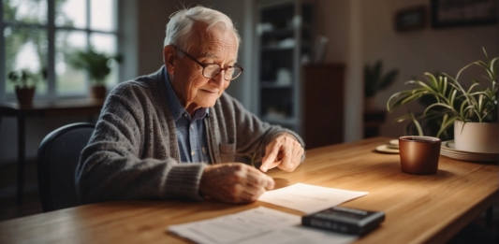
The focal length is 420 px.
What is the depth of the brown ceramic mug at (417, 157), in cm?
124.4
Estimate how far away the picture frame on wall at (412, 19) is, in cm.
471.9
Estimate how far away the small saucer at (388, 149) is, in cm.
166.0
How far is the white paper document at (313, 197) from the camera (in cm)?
99.4
